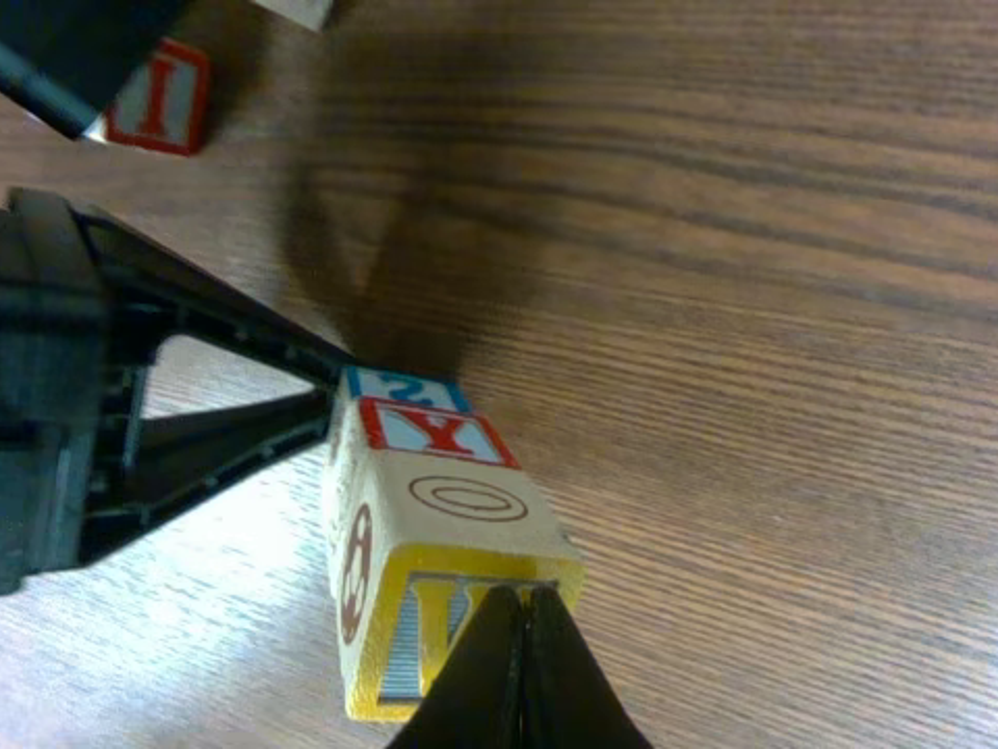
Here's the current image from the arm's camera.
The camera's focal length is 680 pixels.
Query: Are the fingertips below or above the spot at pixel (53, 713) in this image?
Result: above
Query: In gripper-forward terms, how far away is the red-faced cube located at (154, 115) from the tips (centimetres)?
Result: approximately 12 centimetres
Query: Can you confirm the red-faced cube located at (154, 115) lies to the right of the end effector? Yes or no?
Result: no
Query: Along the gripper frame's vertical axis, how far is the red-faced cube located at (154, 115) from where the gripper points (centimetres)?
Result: 6 centimetres up
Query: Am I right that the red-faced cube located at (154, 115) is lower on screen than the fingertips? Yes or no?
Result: no
